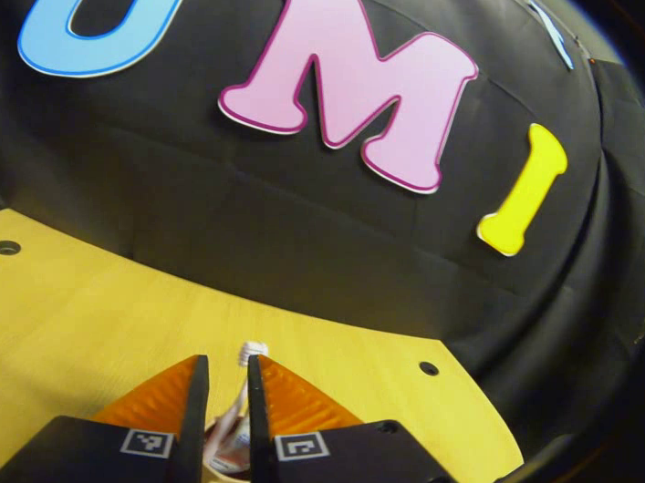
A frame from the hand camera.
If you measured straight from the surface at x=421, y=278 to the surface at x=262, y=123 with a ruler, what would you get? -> 398 mm.
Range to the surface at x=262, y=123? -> 336 mm.
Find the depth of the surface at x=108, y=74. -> 249 mm.
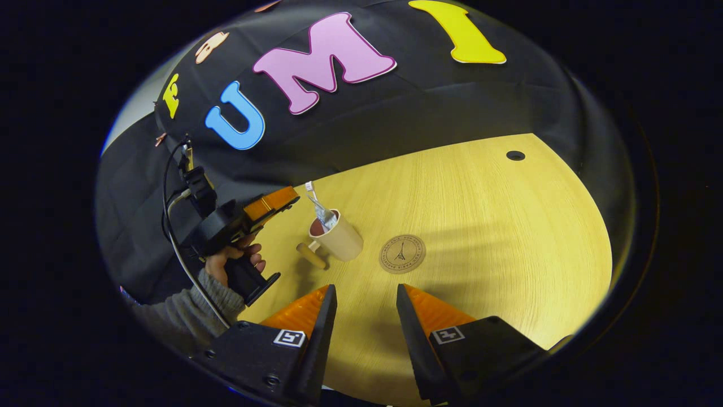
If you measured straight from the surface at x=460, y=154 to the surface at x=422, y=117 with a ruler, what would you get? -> 162 mm.
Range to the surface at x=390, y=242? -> 339 mm.
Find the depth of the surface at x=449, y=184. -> 375 mm.
